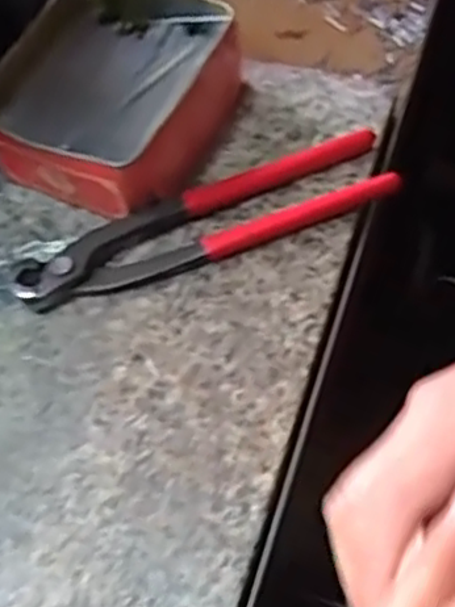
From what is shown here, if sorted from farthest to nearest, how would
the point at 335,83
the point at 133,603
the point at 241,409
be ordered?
the point at 335,83
the point at 241,409
the point at 133,603

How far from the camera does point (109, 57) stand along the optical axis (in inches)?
18.24

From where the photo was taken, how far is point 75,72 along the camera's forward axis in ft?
1.478

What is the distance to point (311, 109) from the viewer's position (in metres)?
0.465

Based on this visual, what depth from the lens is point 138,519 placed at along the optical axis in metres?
0.355

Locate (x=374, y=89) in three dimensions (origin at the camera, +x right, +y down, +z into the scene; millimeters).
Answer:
(81, -117, 463)

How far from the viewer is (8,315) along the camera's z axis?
0.416 meters

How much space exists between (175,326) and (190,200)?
65mm

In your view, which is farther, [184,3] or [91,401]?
[184,3]

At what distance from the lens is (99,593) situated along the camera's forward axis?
0.341m

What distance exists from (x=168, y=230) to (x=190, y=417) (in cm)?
10.1

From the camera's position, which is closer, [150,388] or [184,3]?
[150,388]

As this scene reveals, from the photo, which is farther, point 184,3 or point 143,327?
point 184,3

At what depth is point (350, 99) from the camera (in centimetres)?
46.4

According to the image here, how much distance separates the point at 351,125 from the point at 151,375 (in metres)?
0.179

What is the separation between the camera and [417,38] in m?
0.511

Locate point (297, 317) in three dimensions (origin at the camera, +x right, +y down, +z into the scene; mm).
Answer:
(34, 7, 399)

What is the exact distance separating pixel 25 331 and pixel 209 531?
0.138m

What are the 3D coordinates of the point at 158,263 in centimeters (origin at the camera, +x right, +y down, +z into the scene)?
(-3.4, -1.9, 41.8)

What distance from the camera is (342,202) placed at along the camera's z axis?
0.418 m

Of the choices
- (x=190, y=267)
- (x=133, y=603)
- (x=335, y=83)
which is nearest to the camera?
(x=133, y=603)

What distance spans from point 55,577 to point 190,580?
57mm

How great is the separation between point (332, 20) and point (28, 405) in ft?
1.008
